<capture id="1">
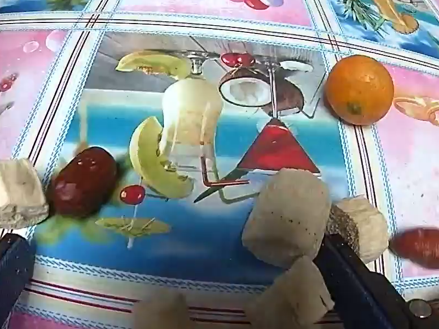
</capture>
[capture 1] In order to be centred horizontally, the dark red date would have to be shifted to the right.
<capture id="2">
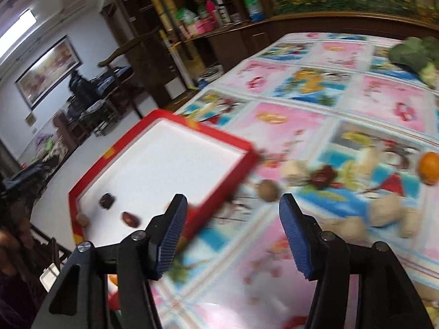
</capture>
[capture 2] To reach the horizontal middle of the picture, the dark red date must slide left.
